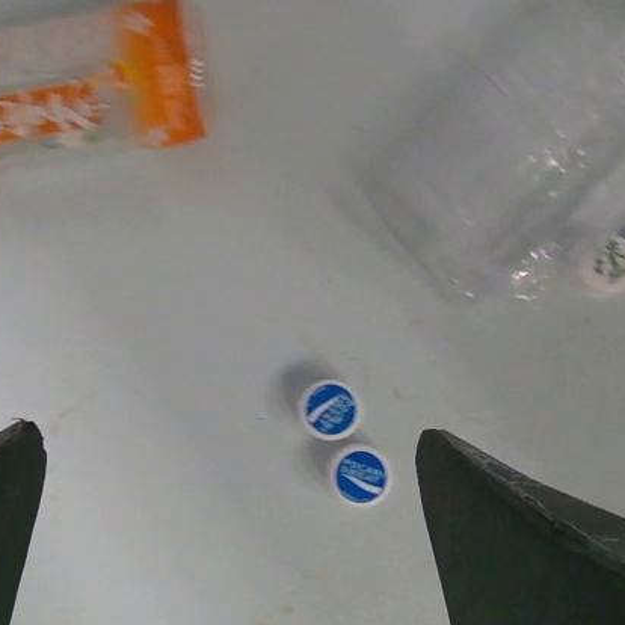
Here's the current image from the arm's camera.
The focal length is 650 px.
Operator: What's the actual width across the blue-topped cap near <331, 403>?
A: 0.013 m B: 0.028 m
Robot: B
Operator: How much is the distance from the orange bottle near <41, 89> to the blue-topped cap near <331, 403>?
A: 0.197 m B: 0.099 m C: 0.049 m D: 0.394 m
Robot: A
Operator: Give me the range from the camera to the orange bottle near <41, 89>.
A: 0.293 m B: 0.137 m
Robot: A
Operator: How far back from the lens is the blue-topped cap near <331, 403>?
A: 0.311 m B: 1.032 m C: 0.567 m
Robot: A
